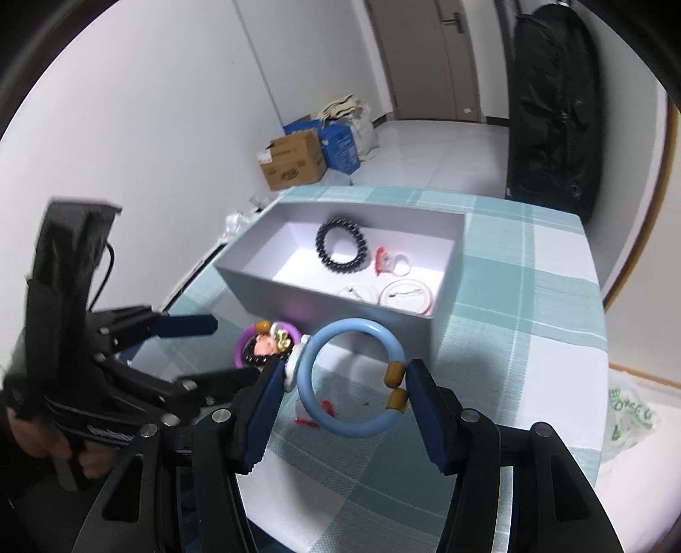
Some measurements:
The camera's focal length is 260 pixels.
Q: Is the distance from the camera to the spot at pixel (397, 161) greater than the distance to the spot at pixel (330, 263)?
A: yep
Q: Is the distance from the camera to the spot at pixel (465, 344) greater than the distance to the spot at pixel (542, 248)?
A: nope
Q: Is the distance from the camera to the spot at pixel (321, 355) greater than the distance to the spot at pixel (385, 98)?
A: nope
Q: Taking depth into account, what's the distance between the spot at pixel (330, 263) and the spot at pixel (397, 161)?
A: It's about 142.0cm.
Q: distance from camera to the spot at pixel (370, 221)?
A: That's 21.5cm.
